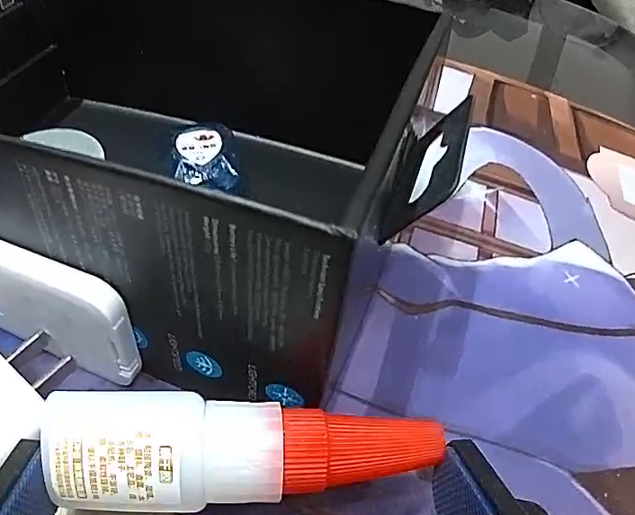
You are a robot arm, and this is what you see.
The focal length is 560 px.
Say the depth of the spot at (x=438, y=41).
5.8 in
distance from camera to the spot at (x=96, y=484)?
3.8 in
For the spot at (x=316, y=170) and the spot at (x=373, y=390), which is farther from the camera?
the spot at (x=316, y=170)
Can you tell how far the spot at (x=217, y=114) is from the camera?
8.8 in
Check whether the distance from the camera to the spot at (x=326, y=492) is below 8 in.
yes
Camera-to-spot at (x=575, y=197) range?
9.0 in
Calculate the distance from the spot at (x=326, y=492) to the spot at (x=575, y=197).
6.8 in
